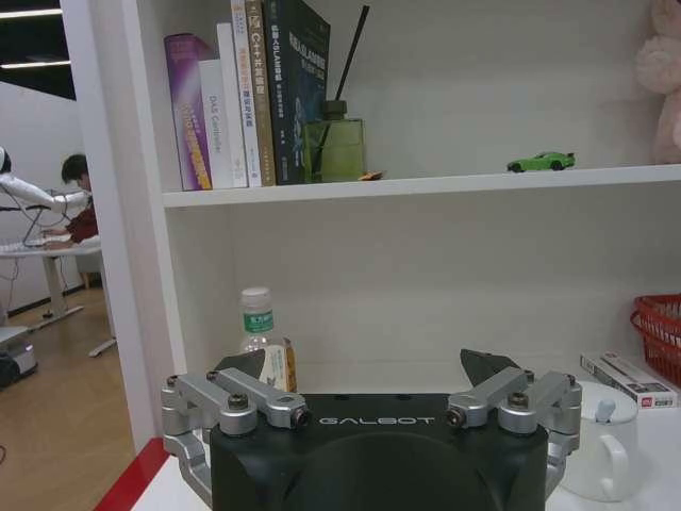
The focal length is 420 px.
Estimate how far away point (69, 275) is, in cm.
468.1
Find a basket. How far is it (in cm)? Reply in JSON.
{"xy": [655, 318], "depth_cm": 66.2}
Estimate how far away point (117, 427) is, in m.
1.99
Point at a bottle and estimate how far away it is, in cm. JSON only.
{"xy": [278, 373], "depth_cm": 59.4}
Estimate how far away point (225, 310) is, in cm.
73.2
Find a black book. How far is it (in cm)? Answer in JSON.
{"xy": [299, 32], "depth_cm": 58.5}
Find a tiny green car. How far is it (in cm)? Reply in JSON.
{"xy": [545, 160], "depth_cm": 54.1}
